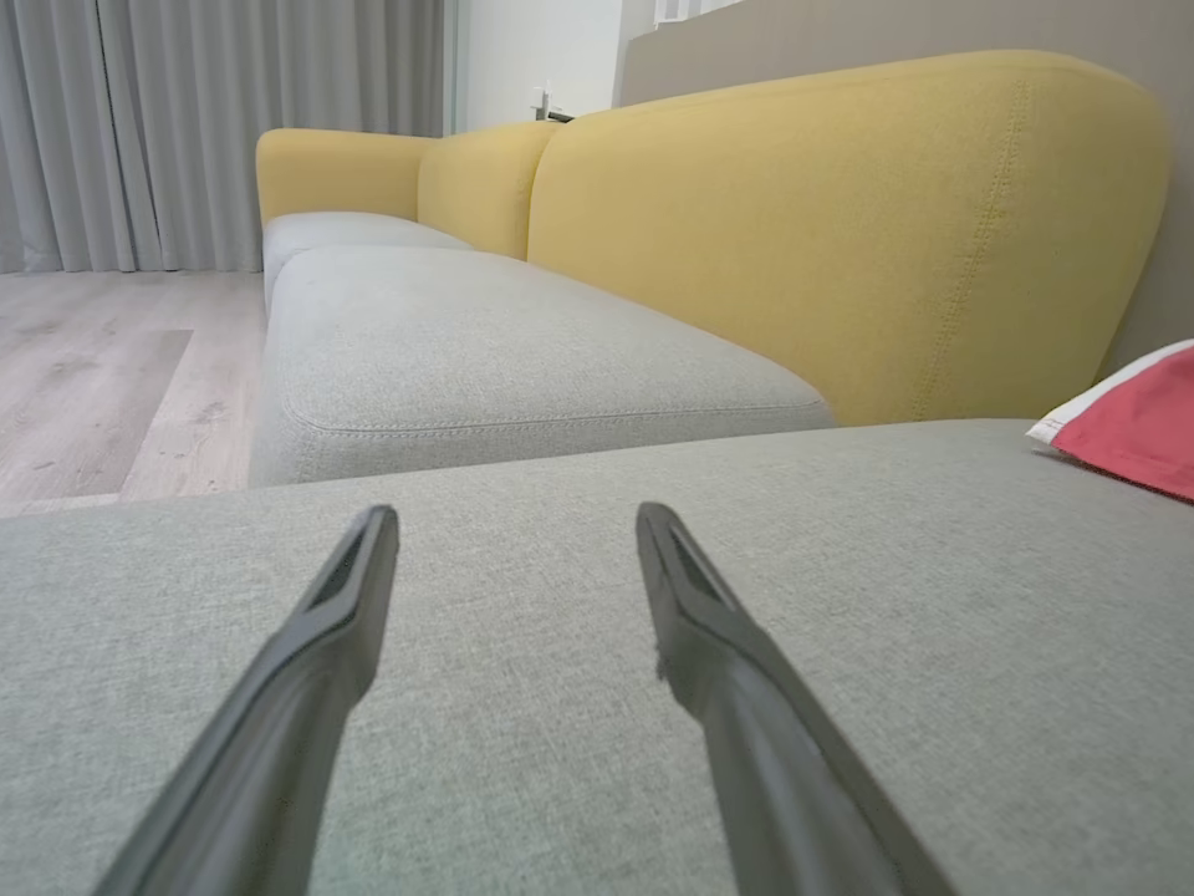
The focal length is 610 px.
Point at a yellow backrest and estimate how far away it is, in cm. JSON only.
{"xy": [887, 219], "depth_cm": 62.1}
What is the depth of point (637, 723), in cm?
15.0
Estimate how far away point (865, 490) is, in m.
0.289
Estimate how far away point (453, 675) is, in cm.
16.2
